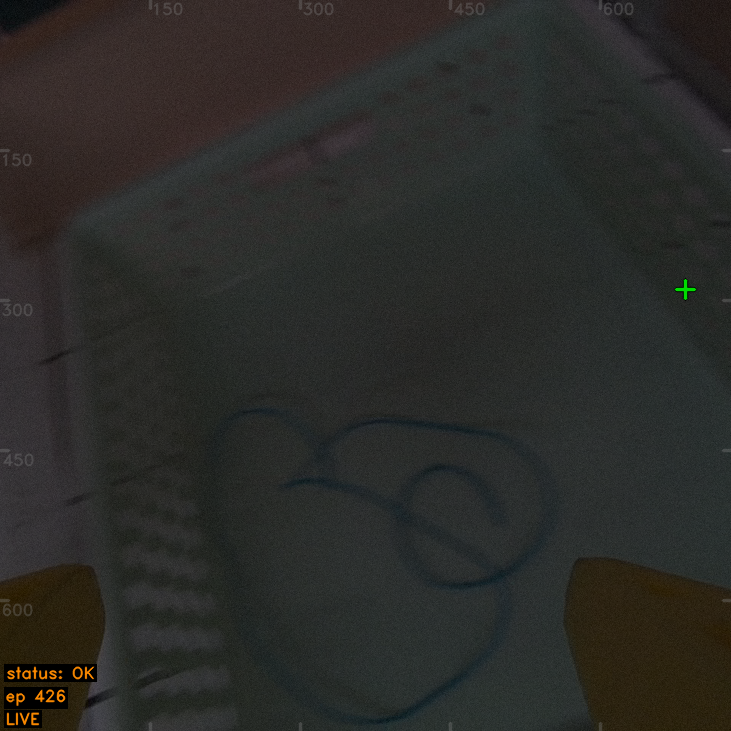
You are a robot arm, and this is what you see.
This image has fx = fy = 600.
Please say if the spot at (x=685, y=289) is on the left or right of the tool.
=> right
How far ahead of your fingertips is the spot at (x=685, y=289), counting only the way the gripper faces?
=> 6.7 in
